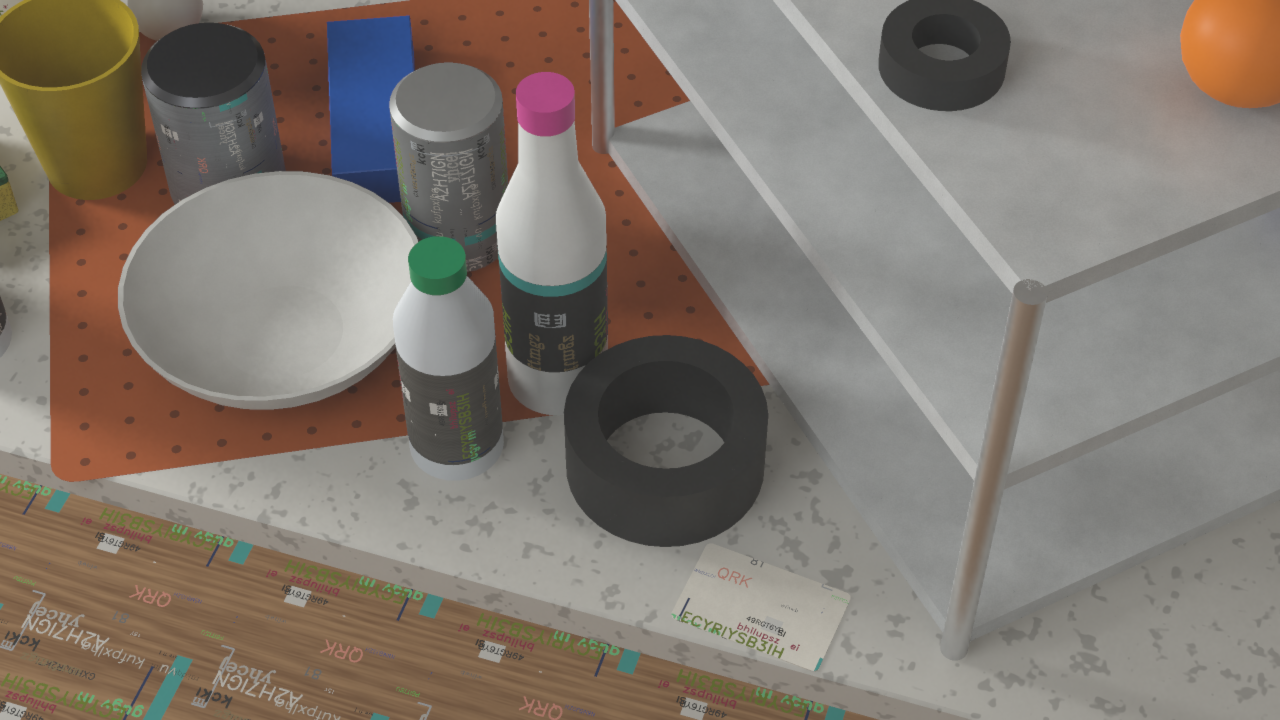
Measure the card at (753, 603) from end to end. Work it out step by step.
Real size ≈ 8.5 cm
Edges: (689, 579), (834, 634)
Size in pixels = √((834 − 689)² + (634 − 579)²) = 155 px
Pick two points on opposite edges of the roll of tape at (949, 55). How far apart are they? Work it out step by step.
Real size ≈ 6.0 cm
Edges: (879, 55), (1008, 55)
Size in pixels = 1008 − 879 = 129 px
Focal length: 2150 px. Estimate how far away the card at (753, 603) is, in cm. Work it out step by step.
Distance from the camera = focal length × real size / size in pixels = 2150 × 8.5 / 155 = 117.9 cm
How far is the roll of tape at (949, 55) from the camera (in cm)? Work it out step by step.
Distance from the camera = focal length × real size / size in pixels = 2150 × 6.0 / 129 = 100.0 cm
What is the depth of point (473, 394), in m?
1.177
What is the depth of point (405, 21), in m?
1.431
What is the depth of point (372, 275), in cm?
130.9
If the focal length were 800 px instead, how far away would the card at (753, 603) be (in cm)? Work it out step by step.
Distance from the camera = focal length × real size / size in pixels = 800 × 8.5 / 155 = 43.9 cm
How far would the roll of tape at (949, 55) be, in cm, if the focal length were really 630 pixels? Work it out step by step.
Distance from the camera = focal length × real size / size in pixels = 630 × 6.0 / 129 = 29.3 cm
